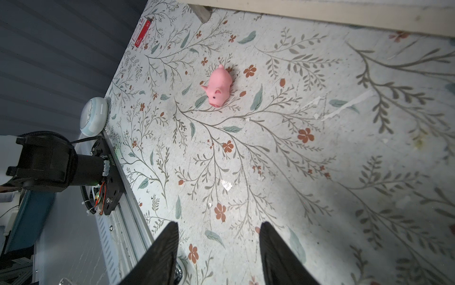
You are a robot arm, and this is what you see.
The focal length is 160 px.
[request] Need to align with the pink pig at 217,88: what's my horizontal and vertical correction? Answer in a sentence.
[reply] Shift 0.0 cm left and 5.1 cm up.
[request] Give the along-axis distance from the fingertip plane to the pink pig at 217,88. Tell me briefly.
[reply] Approximately 14.0 cm.
